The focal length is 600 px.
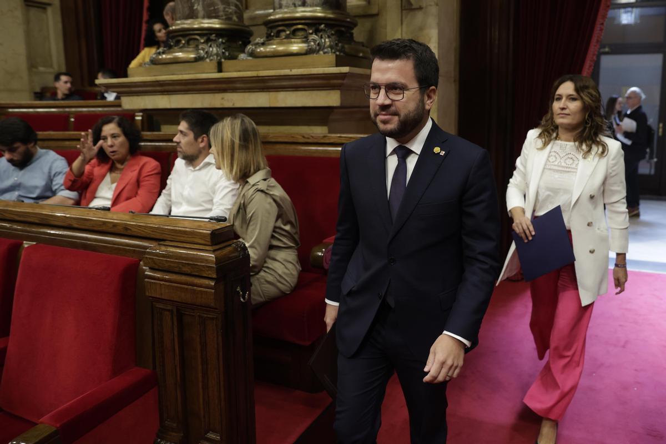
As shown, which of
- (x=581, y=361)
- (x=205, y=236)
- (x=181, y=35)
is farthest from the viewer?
(x=181, y=35)

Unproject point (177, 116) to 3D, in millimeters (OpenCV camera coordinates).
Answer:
(-1203, -817, 4621)

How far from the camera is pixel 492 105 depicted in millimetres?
4582

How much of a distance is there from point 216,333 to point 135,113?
3.51m

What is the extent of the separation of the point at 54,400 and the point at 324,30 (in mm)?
2871

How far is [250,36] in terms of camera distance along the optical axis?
452cm

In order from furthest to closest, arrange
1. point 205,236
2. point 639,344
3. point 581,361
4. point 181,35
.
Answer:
point 181,35 → point 639,344 → point 581,361 → point 205,236

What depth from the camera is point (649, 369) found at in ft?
10.6

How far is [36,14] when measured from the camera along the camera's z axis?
8.72 meters

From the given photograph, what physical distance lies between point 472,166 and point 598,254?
1.21 metres

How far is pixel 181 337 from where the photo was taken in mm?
1833

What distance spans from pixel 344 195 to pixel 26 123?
3014 millimetres

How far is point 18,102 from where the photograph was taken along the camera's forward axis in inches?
258

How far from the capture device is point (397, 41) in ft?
5.28

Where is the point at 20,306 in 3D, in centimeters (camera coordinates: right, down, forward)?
(-104, 28, 198)

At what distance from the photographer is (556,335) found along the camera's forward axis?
2564mm

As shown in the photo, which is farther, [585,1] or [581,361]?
[585,1]

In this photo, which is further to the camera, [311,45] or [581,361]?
[311,45]

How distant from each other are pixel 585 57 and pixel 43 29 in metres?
7.82

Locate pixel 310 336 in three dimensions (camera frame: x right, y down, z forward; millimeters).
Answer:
(-102, 516, 2707)

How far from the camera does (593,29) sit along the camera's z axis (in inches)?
164

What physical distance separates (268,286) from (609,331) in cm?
233

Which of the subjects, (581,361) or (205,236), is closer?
(205,236)
